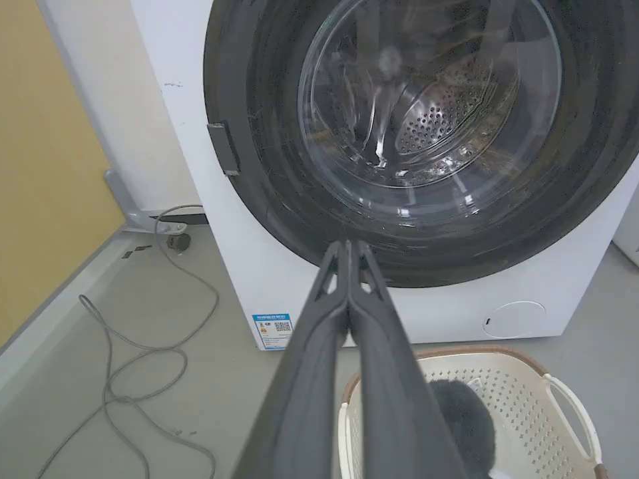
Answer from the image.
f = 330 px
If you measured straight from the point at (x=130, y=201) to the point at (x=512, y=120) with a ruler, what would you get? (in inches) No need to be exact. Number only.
43
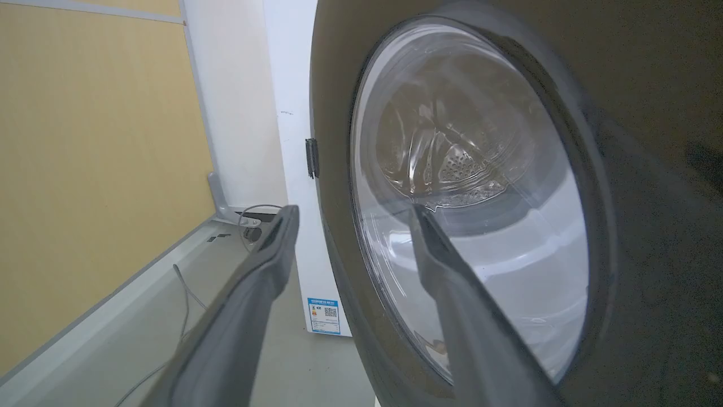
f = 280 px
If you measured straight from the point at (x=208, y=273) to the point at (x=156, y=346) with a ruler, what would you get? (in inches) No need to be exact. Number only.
11
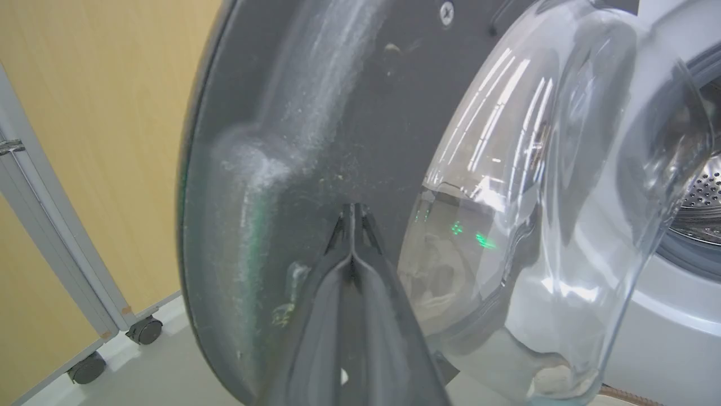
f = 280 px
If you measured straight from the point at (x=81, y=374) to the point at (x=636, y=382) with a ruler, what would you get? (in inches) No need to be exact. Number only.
44
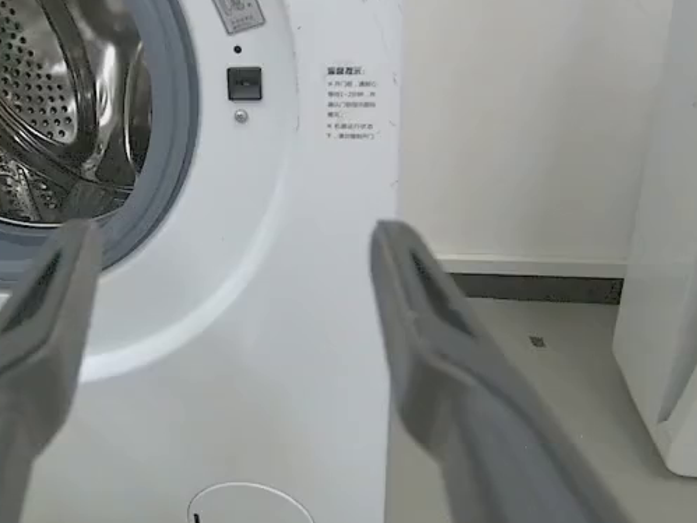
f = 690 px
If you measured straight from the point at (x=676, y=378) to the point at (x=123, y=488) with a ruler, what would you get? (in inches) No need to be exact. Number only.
22
